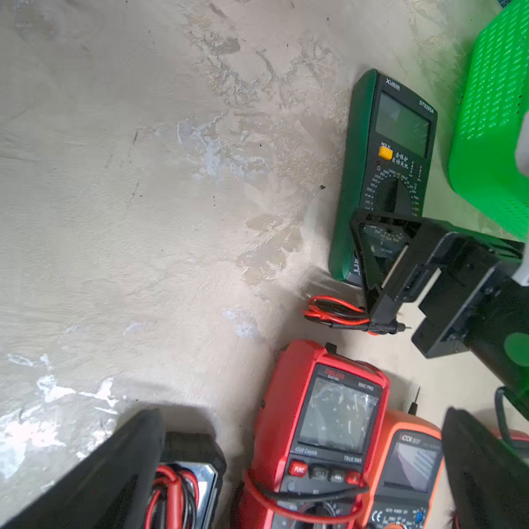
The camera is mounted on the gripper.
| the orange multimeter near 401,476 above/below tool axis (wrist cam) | down 16.1 centimeters |
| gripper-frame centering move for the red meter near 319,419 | right 1.0 centimeters, down 8.7 centimeters |
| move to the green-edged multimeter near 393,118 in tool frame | right 7.7 centimeters, up 7.3 centimeters, forward 21.5 centimeters |
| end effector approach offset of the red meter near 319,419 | 6.4 centimeters |
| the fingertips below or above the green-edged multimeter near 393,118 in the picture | below |
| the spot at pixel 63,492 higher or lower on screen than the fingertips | lower |
